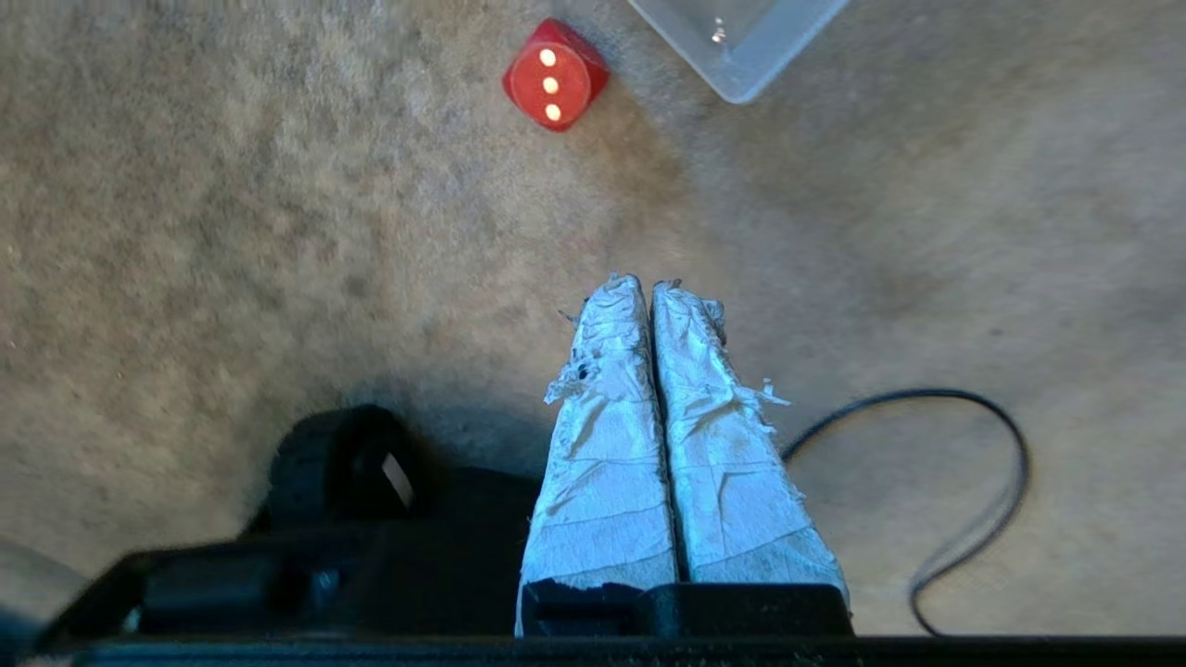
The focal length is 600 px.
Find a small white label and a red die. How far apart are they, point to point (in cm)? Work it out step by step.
Small white label: at (393, 471), depth ≈ 51.9 cm
Red die: at (558, 75), depth ≈ 34.1 cm
Offset across the image ≈ 30.9 cm
Depth offset = 51.9 − 34.1 = 17.8 cm
Straight-line distance = √(offset across the image² + depth offset²) = √(30.9² + 17.8²) = 35.7 cm
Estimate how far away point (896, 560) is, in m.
0.62
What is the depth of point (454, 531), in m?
0.41
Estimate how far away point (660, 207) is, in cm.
43.1
